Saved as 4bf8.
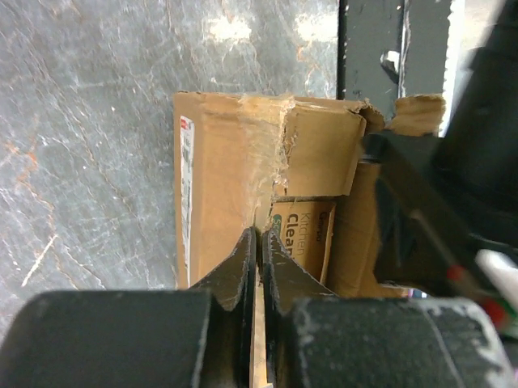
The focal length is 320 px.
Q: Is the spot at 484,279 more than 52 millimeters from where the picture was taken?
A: yes
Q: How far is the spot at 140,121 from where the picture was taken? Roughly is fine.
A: ~300 millimeters
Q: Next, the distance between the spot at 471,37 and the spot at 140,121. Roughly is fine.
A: ~353 millimeters
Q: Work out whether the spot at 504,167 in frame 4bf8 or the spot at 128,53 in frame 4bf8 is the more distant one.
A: the spot at 128,53 in frame 4bf8
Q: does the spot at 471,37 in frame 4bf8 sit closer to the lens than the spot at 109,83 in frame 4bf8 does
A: no
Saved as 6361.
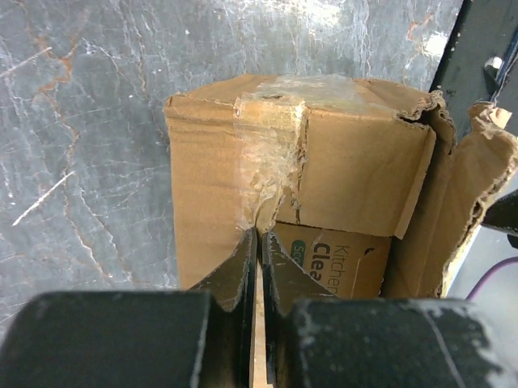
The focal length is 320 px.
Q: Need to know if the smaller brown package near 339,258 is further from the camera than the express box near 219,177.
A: yes
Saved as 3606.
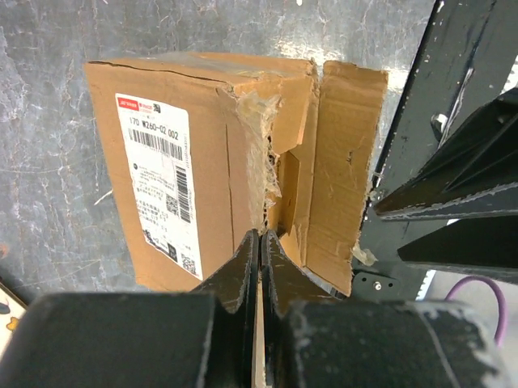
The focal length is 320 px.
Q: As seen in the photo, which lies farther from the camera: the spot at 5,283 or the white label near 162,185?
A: the spot at 5,283
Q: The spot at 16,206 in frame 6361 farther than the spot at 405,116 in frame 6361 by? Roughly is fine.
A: ~113 millimeters
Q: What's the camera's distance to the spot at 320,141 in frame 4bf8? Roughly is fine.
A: ~188 millimeters
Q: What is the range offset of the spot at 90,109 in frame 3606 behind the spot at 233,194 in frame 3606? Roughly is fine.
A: ~192 millimeters
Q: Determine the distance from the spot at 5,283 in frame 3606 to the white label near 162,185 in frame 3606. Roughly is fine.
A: ~365 millimeters
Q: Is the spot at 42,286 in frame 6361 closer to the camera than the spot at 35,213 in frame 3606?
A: yes
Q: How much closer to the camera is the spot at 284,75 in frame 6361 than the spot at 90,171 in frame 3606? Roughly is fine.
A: 129 millimeters
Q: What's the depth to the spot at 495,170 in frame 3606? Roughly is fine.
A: ~139 millimeters
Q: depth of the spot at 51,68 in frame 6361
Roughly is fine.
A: ~219 millimeters
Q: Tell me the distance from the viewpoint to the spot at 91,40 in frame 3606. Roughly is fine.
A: ~348 millimeters
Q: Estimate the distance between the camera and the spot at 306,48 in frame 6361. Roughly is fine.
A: ~252 millimeters
